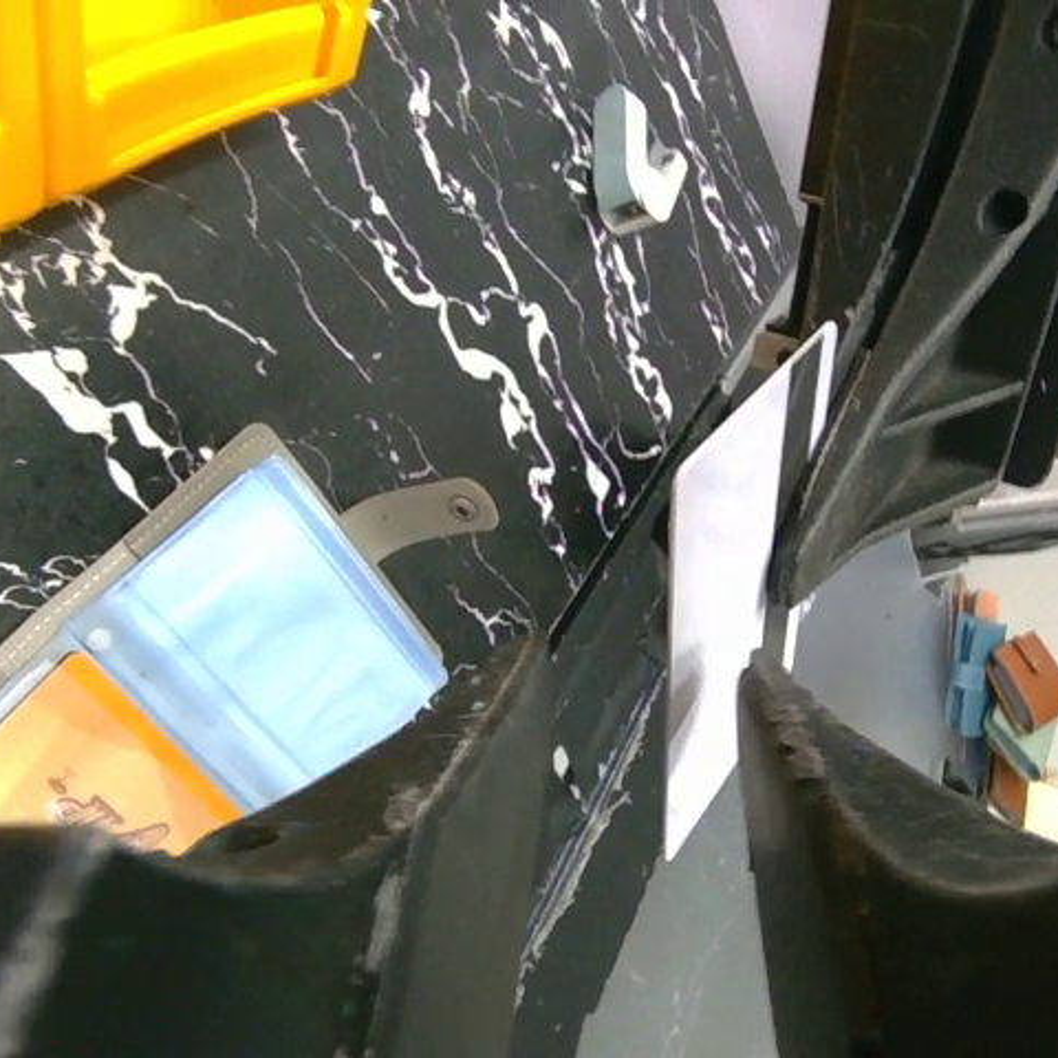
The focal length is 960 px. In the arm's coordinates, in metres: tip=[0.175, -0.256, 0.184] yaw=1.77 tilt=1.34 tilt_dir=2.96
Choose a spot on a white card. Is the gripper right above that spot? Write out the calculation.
White card: at (717, 598)
Spot straight below the gripper: (635, 651)
Offset right in the image: about 0.006 m
Offset up in the image: about 0.008 m
Image right, in the arm's axes = (cos(yaw), sin(yaw)) = (cos(1.77), sin(1.77)) = (-0.198, 0.980)
Image up, in the arm's axes = (-sin(yaw), cos(yaw)) = (-0.980, -0.198)
Move = offset right * image right + offset up * image up = 0.006 * (-0.198, 0.980) + 0.008 * (-0.980, -0.198) = (-0.009, 0.004) m
New position = tip + move = (0.175, -0.256) + (-0.009, 0.004) = (0.166, -0.252) m
Distance to move = sqrt((-0.009)^2 + 0.004^2) = 0.010 m
Lined up (within 0.02 m)? 0.010 < 0.02, so yes
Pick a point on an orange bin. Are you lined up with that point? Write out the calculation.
Orange bin: at (175, 67)
Spot straight below the gripper: (635, 651)
Offset right in the image: about -0.022 m
Offset up in the image: about 0.150 m
Image right, in the arm's axes = (cos(yaw), sin(yaw)) = (cos(1.77), sin(1.77)) = (-0.198, 0.980)
Image up, in the arm's axes = (-sin(yaw), cos(yaw)) = (-0.980, -0.198)
Move = offset right * image right + offset up * image up = -0.022 * (-0.198, 0.980) + 0.150 * (-0.980, -0.198) = (-0.143, -0.051) m
New position = tip + move = (0.175, -0.256) + (-0.143, -0.051) = (0.032, -0.307) m
Distance to move = sqrt((-0.143)^2 + (-0.051)^2) = 0.152 m
Lined up (within 0.02 m)? 0.152 >= 0.02, so no
